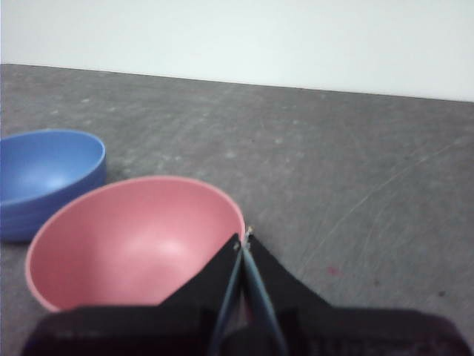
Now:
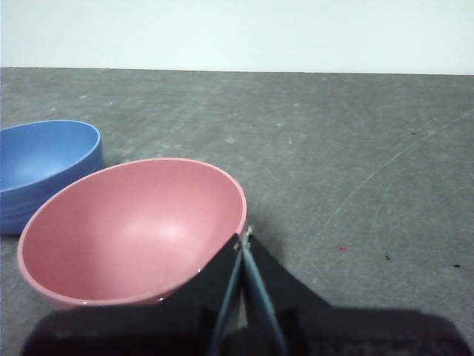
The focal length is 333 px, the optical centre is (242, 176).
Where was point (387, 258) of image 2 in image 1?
[376, 283]
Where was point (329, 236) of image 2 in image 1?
[321, 258]
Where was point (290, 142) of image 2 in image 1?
[288, 160]
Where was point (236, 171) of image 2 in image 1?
[234, 187]
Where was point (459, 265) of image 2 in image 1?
[443, 294]
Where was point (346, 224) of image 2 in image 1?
[339, 247]
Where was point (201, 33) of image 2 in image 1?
[205, 43]
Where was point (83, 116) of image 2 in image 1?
[85, 121]
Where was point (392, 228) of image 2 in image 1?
[382, 253]
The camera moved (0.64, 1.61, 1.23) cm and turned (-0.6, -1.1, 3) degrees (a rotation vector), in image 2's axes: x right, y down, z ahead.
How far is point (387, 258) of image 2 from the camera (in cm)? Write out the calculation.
Match in image 1: (376, 283)
Lens distortion: small
With the camera's turn undone = (376, 283) rotated by (0.6, 1.1, -3) degrees = (388, 273)
Parallax in y = 273 - 258 = 15 px
Pixels from centre = 273 - 176 = 97 px
Depth = (focal length * move down - pixels from centre * move ahead) / parallax = (333 * 1.61 - 97 * 1.23) / 15 = (536.13 - 119.31) / 15 = 416.82 / 15 = 27.8 cm
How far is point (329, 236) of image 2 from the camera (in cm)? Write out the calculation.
Match in image 1: (321, 258)
Lens distortion: small
With the camera's turn undone = (321, 258) rotated by (0.6, 1.1, -3) degrees = (332, 250)
Parallax in y = 250 - 236 = 14 px
Pixels from centre = 250 - 176 = 74 px
Depth = (focal length * move down - pixels from centre * move ahead) / parallax = (333 * 1.61 - 74 * 1.23) / 14 = (536.13 - 91.02) / 14 = 445.11 / 14 = 31.8 cm
